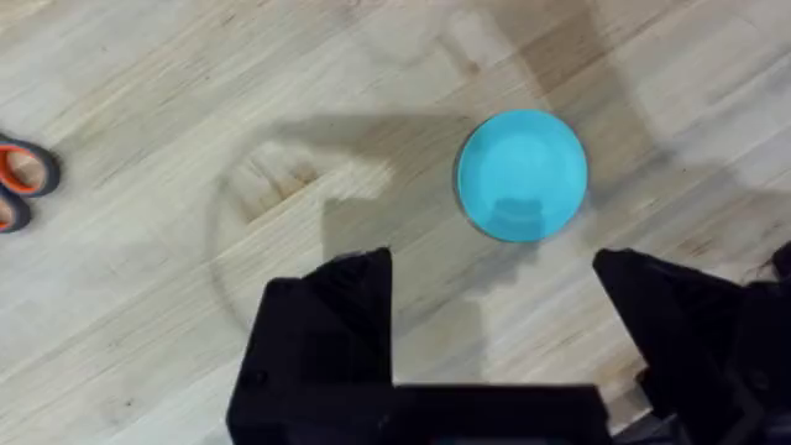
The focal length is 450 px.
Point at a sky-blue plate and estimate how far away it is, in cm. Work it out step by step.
Location: (523, 166)
Edges: (520, 110), (520, 241)
Span in pixels = 241 - 110 = 131 px
Real span ≈ 11.4 cm
Distance = focal length * real span / span in pixels = 450 * 11.4 / 131 = 39.2 cm
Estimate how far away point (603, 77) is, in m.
0.396
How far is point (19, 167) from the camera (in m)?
0.366
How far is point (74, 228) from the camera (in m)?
0.376
